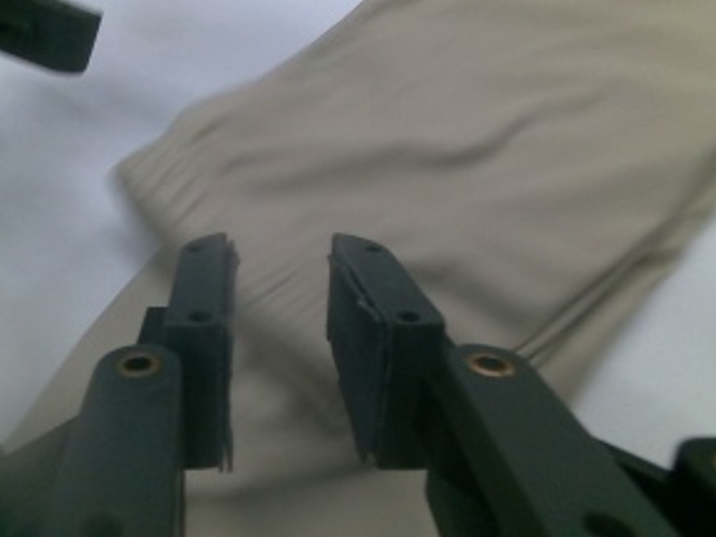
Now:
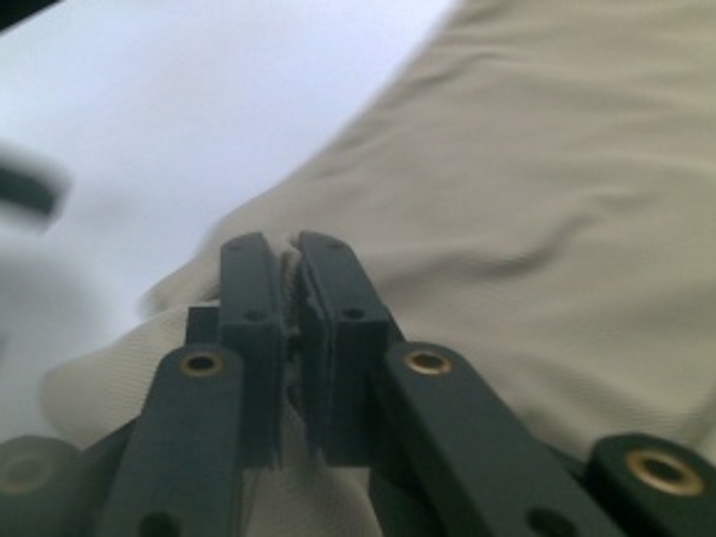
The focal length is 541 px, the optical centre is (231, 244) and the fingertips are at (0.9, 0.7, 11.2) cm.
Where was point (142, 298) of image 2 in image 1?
[112, 171]
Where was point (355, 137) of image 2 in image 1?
[326, 48]
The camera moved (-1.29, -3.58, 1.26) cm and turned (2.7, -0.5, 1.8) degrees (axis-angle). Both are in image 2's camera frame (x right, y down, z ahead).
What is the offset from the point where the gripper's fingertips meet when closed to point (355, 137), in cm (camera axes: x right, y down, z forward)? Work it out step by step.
Same point in image 1: (326, 48)
Lens distortion: small
Corrected for the turn = (326, 48) rotated by (-2.7, 0.5, -1.8) degrees = (324, 73)
Disparity in y = 73 - 137 = -64 px
Pixels from centre = 73 - 244 = -171 px
Depth = (focal length * move down - pixels from centre * move ahead) / disparity = (541 * (-3.58) - (-171) * 1.26) / (-64) = (-1936.78 - (-215.46)) / (-64) = -1721.32 / (-64) = 26.9 cm
Right of the camera = (x - centre x) * depth / focal length = (355 - 231) * 26.9 / 541 = 6.2 cm
Down from the camera = (y - centre y) * depth / focal length = (137 - 244) * 26.9 / 541 = -5.3 cm
From the fingertips = (right, down, depth) - fingertips = (6.2, -5.3, 26.9) - (0.9, 0.7, 11.2) = (5.3, -6.0, 15.7) cm
Would closing now pinch that exact spot? no
